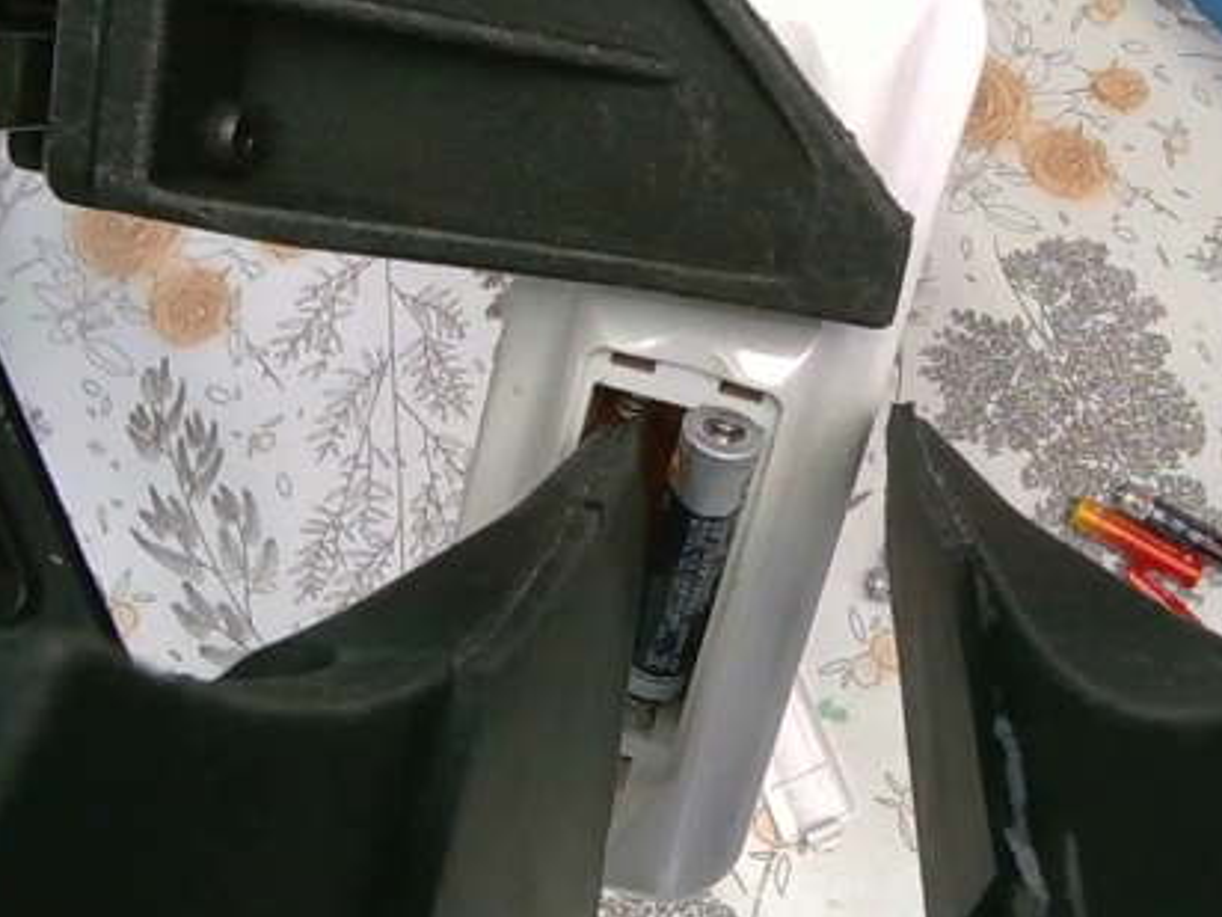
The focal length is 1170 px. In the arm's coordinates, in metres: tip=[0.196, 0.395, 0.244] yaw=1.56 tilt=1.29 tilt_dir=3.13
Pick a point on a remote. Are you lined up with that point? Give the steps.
Remote: at (843, 10)
Spot straight below the gripper: (764, 444)
Offset right in the picture ≈ 0.009 m
Offset up in the picture ≈ 0.041 m
Picture right, in the arm's axes = (cos(yaw), sin(yaw)) = (cos(1.56), sin(1.56)) = (0.011, 1.000)
Picture up, in the arm's axes = (-sin(yaw), cos(yaw)) = (-1.000, 0.011)
Move = offset right × picture right + offset up × picture up = 0.009 × (0.011, 1.000) + 0.041 × (-1.000, 0.011) = (-0.041, 0.009) m
Goal = tip + move = (0.196, 0.395) + (-0.041, 0.009) = (0.155, 0.404) m
Distance to move = √((-0.041)² + 0.009²) = 0.042 m
Lined up (within 0.02 m)? 0.042 ≥ 0.02, so no
